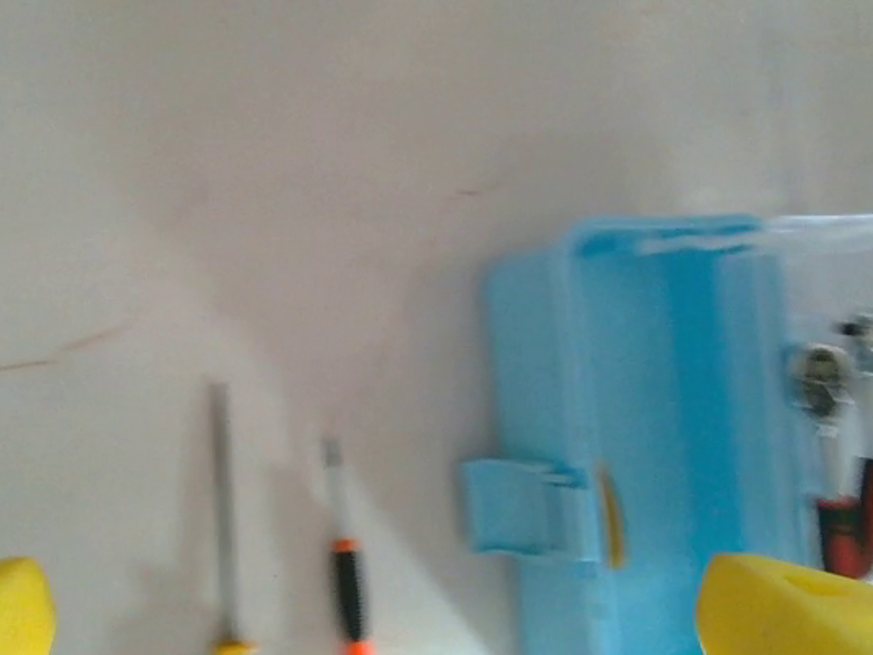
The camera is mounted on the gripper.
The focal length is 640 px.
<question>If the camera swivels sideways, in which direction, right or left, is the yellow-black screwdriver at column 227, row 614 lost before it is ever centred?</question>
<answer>Right</answer>
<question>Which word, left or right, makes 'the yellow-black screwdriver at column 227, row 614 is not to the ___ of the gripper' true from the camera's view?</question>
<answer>Right</answer>
